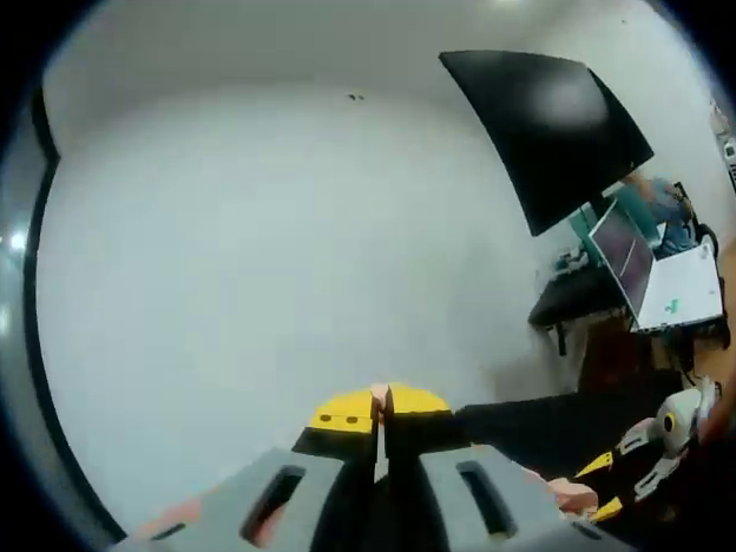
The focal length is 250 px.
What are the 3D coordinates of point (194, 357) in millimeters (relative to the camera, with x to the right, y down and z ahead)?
(-417, 193, 467)

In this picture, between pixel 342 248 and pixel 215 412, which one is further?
pixel 342 248

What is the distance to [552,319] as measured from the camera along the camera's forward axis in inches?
40.68

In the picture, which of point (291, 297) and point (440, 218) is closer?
point (291, 297)

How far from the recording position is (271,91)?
0.888 meters

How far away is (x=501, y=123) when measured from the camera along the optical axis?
0.315 m

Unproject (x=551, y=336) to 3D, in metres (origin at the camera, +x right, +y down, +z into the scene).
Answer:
(1.067, 0.354, 1.140)

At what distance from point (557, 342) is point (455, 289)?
2.934 ft

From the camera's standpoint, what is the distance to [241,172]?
2.271 ft

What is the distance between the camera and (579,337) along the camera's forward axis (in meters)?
1.322

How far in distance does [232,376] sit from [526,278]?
140.0 cm

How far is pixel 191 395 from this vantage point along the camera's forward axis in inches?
16.91

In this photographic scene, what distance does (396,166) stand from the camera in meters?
1.009

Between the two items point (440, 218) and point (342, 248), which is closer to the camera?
point (342, 248)

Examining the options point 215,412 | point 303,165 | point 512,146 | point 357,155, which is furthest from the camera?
point 357,155

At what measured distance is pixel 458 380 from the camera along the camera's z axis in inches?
30.46

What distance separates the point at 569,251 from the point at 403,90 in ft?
5.323

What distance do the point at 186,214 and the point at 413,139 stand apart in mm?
1094

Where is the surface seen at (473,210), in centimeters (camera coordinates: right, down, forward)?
(53.2, -33.3, 115.6)

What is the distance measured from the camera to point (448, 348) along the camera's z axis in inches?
31.57

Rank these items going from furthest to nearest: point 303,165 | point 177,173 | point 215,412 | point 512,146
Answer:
point 303,165 > point 177,173 > point 215,412 > point 512,146

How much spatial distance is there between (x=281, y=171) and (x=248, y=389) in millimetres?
673

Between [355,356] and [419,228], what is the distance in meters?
0.541
